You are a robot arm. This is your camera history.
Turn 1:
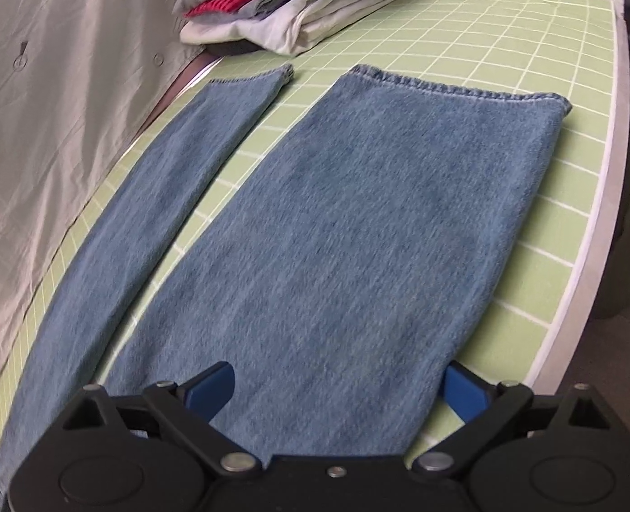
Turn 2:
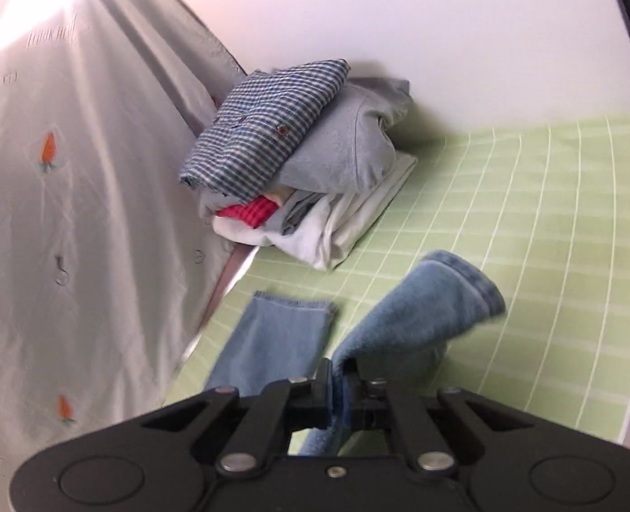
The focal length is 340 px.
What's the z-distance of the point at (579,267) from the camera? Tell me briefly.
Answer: Around 24.2 centimeters.
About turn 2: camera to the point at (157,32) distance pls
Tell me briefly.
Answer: About 52.9 centimeters from the camera.
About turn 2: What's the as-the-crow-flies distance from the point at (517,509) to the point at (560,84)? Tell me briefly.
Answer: About 47.8 centimeters, straight-line.
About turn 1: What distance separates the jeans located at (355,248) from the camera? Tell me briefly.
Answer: Around 20.4 centimeters.
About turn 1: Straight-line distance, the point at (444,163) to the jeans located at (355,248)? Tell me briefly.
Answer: Approximately 8.5 centimeters.
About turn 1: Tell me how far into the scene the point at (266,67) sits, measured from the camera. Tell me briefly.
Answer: Looks like 45.4 centimeters.
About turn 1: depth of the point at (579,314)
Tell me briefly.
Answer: Around 12.7 centimeters.
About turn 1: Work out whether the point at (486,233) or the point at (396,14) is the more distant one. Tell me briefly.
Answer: The point at (396,14), I'd say.
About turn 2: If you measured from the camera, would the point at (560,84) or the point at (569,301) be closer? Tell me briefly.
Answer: Looks like the point at (569,301).
